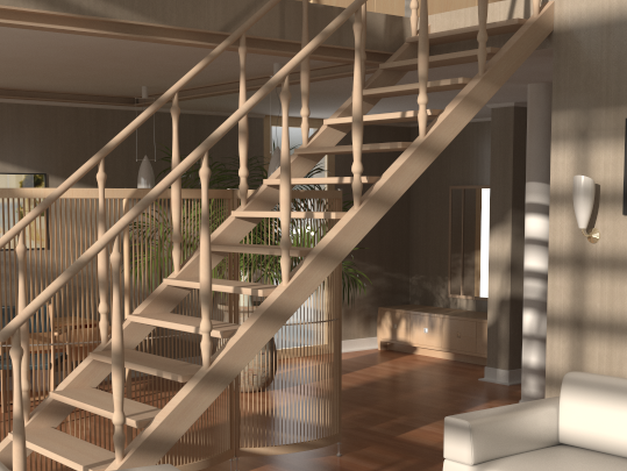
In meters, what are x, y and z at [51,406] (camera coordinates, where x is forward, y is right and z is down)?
(4.87, -1.25, 0.82)

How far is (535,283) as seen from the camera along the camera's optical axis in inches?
290

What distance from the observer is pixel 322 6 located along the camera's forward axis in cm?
602

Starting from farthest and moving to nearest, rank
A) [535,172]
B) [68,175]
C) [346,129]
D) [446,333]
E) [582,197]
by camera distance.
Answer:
[446,333] → [68,175] → [535,172] → [346,129] → [582,197]

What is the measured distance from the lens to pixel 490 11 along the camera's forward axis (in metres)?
6.00

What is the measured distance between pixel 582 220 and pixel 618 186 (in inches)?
9.7

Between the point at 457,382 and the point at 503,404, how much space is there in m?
1.01

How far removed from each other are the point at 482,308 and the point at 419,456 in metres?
4.36

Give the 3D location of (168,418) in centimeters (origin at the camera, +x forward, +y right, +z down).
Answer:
(420, -60, 75)

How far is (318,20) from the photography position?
19.7ft

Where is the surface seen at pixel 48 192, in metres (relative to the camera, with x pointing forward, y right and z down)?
(5.10, -1.31, -0.21)

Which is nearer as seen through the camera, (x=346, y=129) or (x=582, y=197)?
(x=582, y=197)

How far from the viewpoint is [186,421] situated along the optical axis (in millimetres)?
4253

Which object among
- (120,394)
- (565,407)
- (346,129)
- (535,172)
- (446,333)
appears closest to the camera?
(120,394)

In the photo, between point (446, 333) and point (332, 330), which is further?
point (446, 333)

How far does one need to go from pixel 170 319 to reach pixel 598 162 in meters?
2.36

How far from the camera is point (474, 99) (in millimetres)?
5277

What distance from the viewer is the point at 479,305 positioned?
34.6ft

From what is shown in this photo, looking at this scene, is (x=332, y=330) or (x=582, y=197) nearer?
(x=582, y=197)

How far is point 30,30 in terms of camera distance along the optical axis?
18.2ft

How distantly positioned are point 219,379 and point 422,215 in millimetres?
7039

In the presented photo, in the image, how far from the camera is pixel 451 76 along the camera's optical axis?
6927 mm

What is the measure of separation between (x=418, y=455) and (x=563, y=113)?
2264mm
